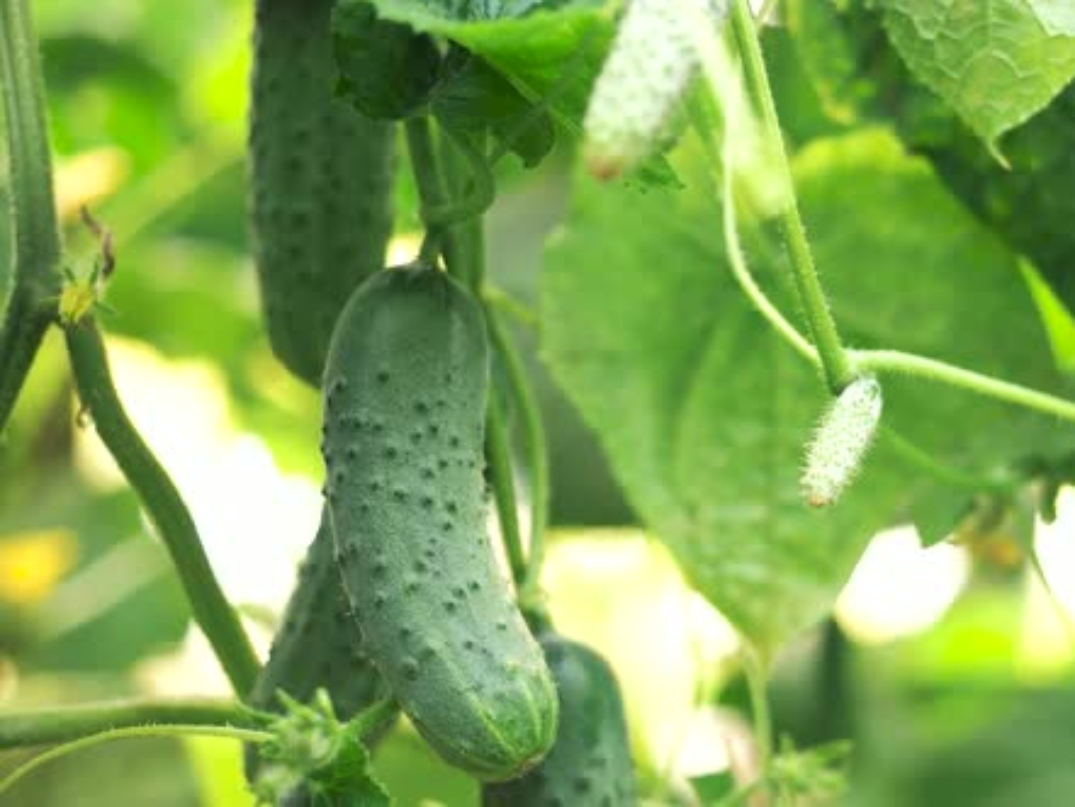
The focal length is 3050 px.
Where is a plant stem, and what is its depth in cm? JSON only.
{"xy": [159, 506], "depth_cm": 68.3}
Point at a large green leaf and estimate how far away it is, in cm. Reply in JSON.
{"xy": [757, 397], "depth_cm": 81.1}
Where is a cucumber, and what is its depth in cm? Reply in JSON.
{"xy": [426, 521], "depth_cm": 60.2}
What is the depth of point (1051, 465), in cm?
76.3
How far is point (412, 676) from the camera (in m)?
0.58
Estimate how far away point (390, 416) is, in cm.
61.1
